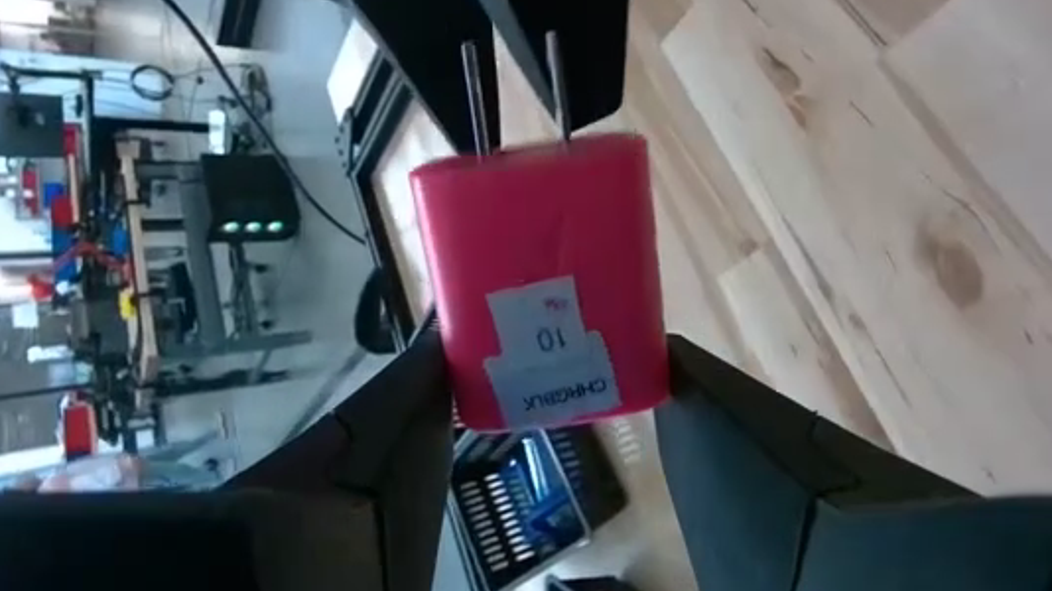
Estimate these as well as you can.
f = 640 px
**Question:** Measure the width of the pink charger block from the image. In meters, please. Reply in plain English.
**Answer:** Looks like 0.029 m.

